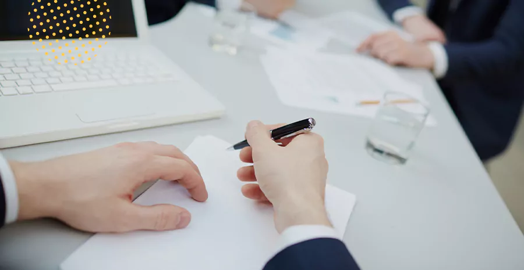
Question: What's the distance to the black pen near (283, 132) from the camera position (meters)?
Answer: 0.624 m.

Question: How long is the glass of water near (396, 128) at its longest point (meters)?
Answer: 0.113 m.

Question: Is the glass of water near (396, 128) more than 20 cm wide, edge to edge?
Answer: No.

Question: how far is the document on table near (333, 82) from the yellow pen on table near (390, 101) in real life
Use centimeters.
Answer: 14.3 cm.

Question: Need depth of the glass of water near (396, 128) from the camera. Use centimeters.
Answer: 78.8 cm.

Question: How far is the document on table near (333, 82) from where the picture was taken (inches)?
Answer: 36.4 in.

